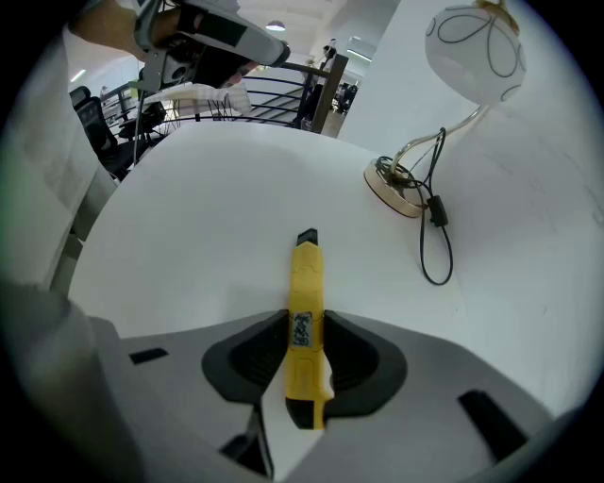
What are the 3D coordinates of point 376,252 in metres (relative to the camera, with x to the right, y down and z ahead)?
(0.094, 0.014, 0.174)

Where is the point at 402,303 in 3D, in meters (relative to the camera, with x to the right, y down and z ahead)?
(0.120, 0.076, 0.146)

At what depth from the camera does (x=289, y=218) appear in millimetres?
169

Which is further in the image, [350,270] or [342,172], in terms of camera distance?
[342,172]

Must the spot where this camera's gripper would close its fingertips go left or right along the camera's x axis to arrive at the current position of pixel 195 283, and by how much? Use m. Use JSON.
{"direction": "left", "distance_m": 0.092}

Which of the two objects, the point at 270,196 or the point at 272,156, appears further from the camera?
the point at 272,156

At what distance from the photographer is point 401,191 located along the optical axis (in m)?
0.23

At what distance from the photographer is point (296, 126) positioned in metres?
1.79

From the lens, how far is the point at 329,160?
0.870 ft

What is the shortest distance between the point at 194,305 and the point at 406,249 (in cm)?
27.1

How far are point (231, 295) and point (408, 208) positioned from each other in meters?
0.30

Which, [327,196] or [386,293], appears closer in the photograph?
[386,293]

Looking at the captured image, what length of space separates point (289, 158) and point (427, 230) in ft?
0.98

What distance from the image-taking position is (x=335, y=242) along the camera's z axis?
167 mm

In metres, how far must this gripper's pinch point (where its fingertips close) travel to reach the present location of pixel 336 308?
0.05

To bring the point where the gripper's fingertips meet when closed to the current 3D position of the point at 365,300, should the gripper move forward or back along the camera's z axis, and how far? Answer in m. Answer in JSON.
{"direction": "forward", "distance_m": 0.033}

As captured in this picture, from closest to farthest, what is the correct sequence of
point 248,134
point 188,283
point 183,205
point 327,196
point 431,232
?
1. point 188,283
2. point 183,205
3. point 327,196
4. point 431,232
5. point 248,134

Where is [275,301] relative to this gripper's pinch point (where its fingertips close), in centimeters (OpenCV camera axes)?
(-1.9, 0.0, 1.4)

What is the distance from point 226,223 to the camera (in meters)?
0.15

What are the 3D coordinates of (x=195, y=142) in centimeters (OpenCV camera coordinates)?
(-22.1, -20.2, 21.6)

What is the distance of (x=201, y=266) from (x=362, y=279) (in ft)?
0.55

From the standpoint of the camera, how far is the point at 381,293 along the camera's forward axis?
5.78 inches

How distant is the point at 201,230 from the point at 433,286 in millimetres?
323

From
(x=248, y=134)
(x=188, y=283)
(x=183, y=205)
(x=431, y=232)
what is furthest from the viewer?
(x=248, y=134)

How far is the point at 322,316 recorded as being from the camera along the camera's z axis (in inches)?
4.20

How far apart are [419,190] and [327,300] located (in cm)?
24.7

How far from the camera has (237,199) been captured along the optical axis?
0.545ft
